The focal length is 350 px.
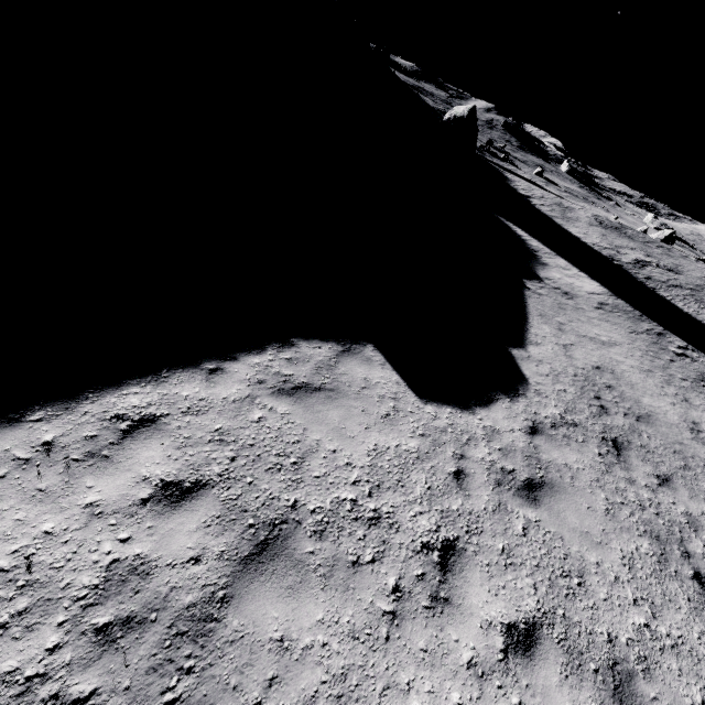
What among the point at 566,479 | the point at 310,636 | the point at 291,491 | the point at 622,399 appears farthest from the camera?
the point at 622,399

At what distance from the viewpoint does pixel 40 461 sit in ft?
12.1

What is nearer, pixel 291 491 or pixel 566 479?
pixel 291 491

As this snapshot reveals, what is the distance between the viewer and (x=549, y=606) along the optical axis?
430 centimetres

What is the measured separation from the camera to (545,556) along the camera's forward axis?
4859 millimetres

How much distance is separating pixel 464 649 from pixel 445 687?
0.42 metres

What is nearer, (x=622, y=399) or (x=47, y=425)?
(x=47, y=425)

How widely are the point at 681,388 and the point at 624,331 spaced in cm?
322

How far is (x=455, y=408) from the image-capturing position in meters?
6.84

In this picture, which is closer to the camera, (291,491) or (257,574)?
(257,574)

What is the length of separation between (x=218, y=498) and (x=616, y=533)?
6.14 metres

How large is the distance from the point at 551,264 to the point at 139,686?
2039cm

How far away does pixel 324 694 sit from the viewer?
302 cm

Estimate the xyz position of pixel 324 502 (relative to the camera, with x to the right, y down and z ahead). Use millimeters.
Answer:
(-349, 1866, 4375)

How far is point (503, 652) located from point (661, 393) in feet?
35.4

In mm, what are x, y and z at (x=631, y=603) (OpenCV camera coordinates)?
(3760, 3374, 4746)

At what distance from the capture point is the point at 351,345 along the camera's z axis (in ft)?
24.0

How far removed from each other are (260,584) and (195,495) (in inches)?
46.6

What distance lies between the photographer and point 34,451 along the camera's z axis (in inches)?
148

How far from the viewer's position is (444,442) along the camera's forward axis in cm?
596

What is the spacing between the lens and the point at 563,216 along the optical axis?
84.5 ft

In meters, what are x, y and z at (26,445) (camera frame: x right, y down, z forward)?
(-3.49, 1.00, 3.78)

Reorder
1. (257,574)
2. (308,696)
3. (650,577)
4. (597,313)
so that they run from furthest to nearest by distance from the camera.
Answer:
1. (597,313)
2. (650,577)
3. (257,574)
4. (308,696)
